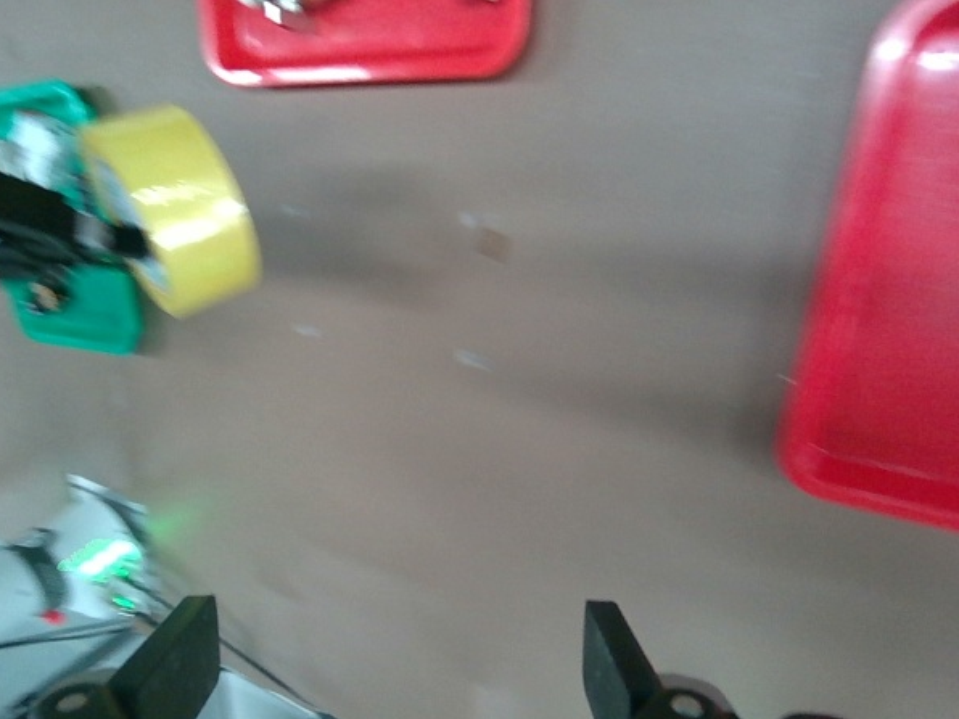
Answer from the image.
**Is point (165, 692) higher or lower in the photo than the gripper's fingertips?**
Lower.

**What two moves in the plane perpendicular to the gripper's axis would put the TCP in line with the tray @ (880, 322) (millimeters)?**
314 millimeters to the right, 73 millimeters up.

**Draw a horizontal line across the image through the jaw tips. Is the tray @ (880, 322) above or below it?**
Above.

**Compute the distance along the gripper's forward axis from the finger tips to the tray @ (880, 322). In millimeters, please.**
272 millimeters.

